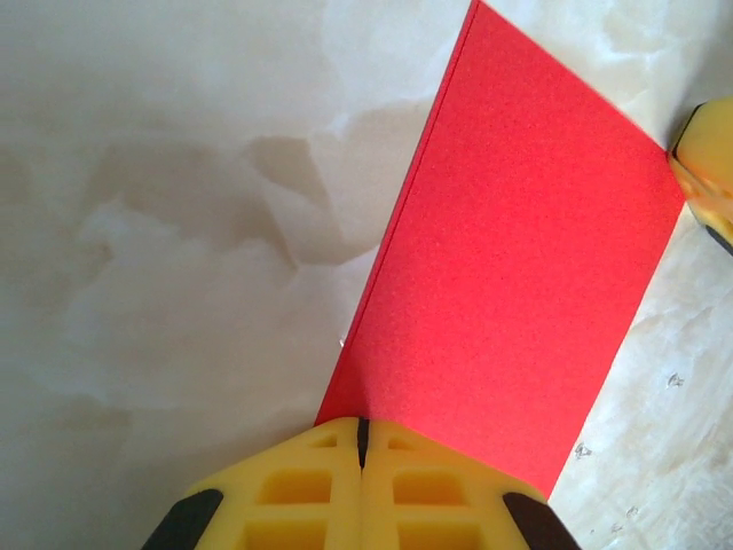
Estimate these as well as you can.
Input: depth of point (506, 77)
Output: about 8.1 cm
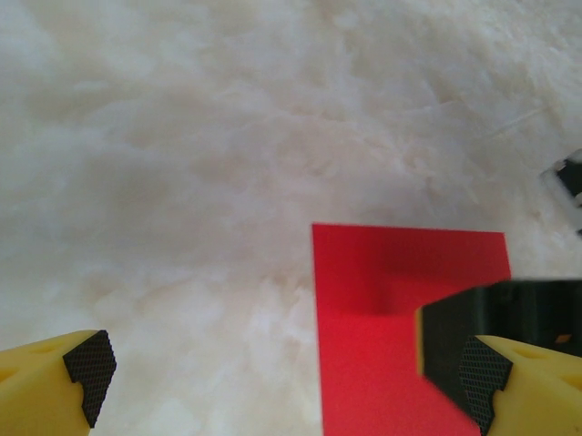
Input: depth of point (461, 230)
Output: about 28.8 cm
